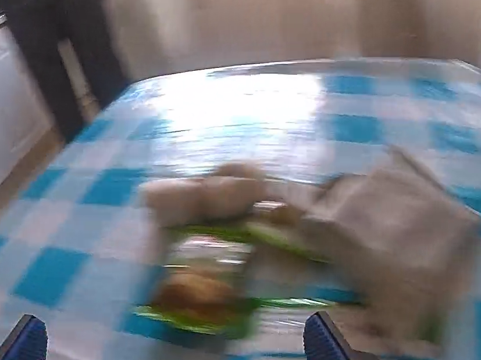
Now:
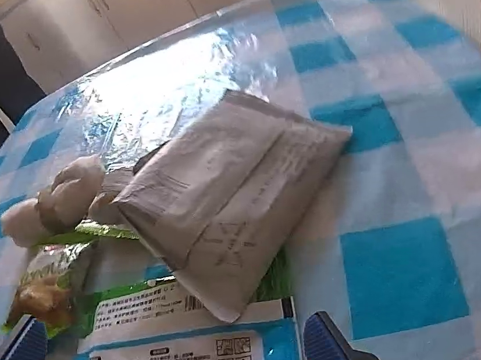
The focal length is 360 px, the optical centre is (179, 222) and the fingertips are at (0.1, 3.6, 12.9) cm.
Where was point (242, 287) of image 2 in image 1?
[411, 325]
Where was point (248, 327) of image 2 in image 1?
[408, 359]
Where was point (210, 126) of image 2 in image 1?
[392, 177]
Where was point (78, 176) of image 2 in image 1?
[249, 176]
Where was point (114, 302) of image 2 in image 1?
[282, 312]
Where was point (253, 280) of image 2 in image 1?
[418, 321]
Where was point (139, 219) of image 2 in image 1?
[339, 243]
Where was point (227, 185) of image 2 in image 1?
[409, 236]
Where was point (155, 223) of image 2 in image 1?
[358, 251]
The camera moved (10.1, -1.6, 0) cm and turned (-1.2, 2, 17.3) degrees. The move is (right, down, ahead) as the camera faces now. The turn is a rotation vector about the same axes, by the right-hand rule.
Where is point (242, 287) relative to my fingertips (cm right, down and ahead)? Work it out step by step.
In image 1: (411, 325)
Lens distortion: too large to triangulate
Depth ≈ 16.1 cm
Right of the camera = (x − centre x) × depth / focal length = (242 − 179) × 16.1 / 360 = 2.8 cm
Down from the camera = (y − centre y) × depth / focal length = (287 − 222) × 16.1 / 360 = 2.9 cm
From the fingertips = (right, down, depth) − fingertips = (2.8, 2.9, 16.1) − (0.1, 3.6, 12.9) = (2.7, -0.7, 3.2) cm
Between the fingers? no
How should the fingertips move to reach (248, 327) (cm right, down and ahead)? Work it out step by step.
In image 1: (408, 359)
Lens distortion: too large to triangulate
Depth ≈ 15.3 cm
Right of the camera ≈ 3.1 cm
Down from the camera ≈ 4.6 cm
From the fingertips = (right, down, depth) − fingertips = (3.1, 4.6, 15.3) − (0.1, 3.6, 12.9) = (3.0, 1.0, 2.4) cm
Between the fingers? no
